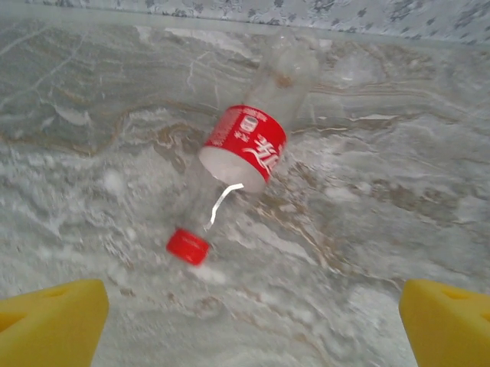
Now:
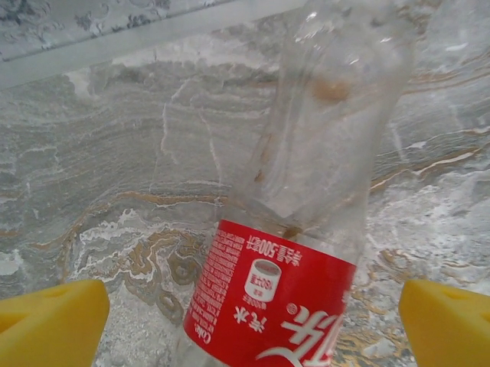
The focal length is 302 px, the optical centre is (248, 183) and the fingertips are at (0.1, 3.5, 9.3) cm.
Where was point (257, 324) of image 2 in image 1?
[245, 139]
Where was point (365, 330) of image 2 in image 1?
[282, 198]
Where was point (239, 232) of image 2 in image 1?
[239, 107]
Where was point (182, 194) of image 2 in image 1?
[195, 108]
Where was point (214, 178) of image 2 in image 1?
[215, 105]
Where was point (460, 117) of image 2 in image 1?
[344, 110]
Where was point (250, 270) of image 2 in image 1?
[243, 119]
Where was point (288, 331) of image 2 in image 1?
[257, 144]
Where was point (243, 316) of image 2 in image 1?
[239, 135]
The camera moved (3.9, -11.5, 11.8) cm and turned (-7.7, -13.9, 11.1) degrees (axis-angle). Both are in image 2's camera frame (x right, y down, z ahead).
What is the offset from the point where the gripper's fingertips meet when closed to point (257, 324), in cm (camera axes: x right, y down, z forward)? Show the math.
In image 1: (245, 139)
Lens distortion: small
Without the rotation = (245, 139) rotated by (7.7, 13.9, -11.1) degrees = (307, 89)
Shift in y = 89 − 324 = -235 px
Pixels from centre = 89 − 183 = -94 px
Depth = (focal length × move down − pixels from centre × move ahead) / shift = (302 × (-11.5) − (-94) × 11.8) / (-235) = (-3473 − (-1109.2)) / (-235) = -2363.8 / (-235) = 10.1 cm
Right of the camera = (x − centre x) × depth / focal length = (257 − 248) × 10.1 / 302 = 0.3 cm
Down from the camera = (y − centre y) × depth / focal length = (324 − 183) × 10.1 / 302 = 4.7 cm
Offset = (right, down, depth) − fingertips = (0.3, 4.7, 10.1) − (0.1, 3.5, 9.3) = (0.2, 1.2, 0.8) cm
Would closing now pinch that exact spot? maybe
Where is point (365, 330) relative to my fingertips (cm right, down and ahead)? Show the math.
In image 1: (282, 198)
Lens distortion: small
Without the rotation = (282, 198) rotated by (7.7, 13.9, -11.1) degrees = (358, 142)
Shift in y = 142 − 330 = -188 px
Pixels from centre = 142 − 183 = -41 px
Depth = (focal length × move down − pixels from centre × move ahead) / shift = (302 × (-11.5) − (-41) × 11.8) / (-188) = (-3473 − (-483.8)) / (-188) = -2989.2 / (-188) = 15.9 cm
Right of the camera = (x − centre x) × depth / focal length = (365 − 248) × 15.9 / 302 = 6.2 cm
Down from the camera = (y − centre y) × depth / focal length = (330 − 183) × 15.9 / 302 = 7.7 cm
Offset = (right, down, depth) − fingertips = (6.2, 7.7, 15.9) − (0.1, 3.5, 9.3) = (6.1, 4.2, 6.6) cm
Would closing now pinch that exact spot? no
